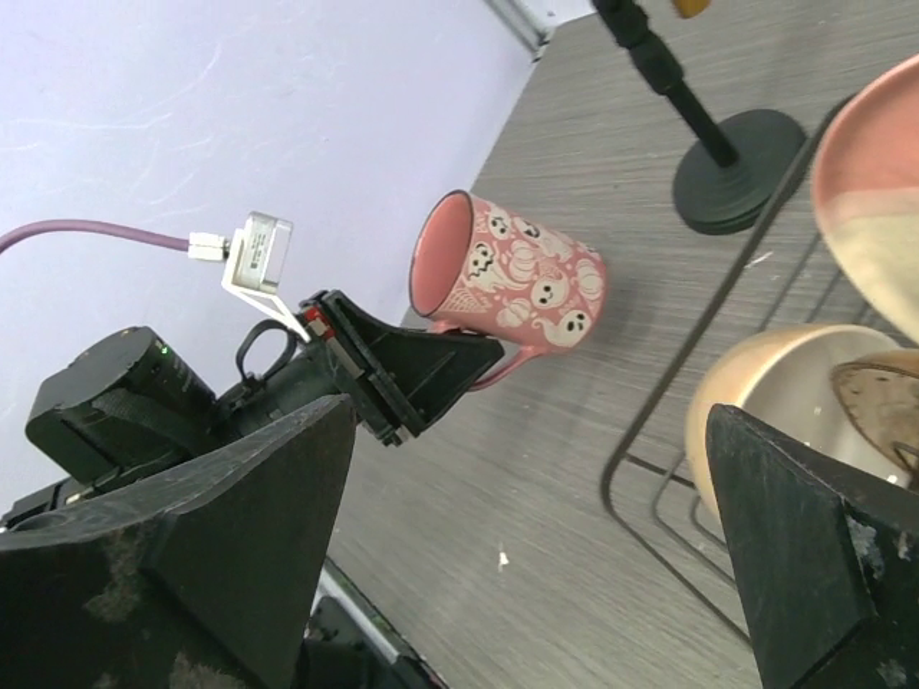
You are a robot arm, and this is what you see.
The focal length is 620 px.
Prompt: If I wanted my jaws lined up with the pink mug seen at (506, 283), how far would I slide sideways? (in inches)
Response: 0.7 inches left

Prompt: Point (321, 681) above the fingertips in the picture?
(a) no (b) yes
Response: a

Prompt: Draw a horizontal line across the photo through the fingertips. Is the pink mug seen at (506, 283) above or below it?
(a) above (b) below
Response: a

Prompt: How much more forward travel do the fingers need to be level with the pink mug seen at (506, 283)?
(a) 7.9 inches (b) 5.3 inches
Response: a

